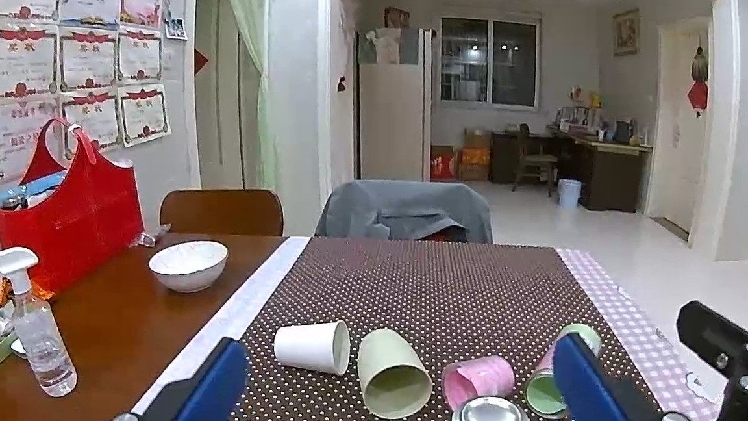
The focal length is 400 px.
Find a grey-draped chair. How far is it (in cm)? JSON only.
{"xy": [404, 211], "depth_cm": 120.2}
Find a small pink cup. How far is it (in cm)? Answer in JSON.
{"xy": [479, 378], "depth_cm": 42.1}
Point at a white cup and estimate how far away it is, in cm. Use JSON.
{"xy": [311, 345], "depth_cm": 48.6}
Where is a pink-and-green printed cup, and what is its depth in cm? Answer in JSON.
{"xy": [543, 392], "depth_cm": 43.4}
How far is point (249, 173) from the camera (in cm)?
251.0
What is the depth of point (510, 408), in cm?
29.9
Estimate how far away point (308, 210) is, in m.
2.67
